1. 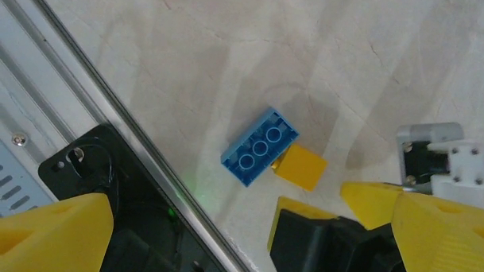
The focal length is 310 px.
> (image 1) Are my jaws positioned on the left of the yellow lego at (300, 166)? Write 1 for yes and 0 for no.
1
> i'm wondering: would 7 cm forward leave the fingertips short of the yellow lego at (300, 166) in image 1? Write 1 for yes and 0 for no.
1
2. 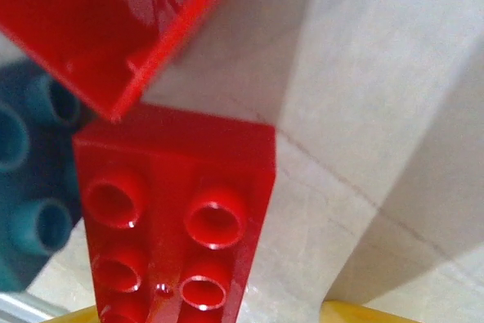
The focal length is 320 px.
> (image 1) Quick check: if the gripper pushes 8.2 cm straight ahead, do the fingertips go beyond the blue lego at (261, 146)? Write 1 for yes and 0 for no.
0
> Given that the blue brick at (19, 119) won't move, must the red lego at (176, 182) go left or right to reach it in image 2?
Left
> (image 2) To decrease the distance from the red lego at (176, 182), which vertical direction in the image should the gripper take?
Up
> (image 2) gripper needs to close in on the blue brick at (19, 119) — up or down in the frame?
Up
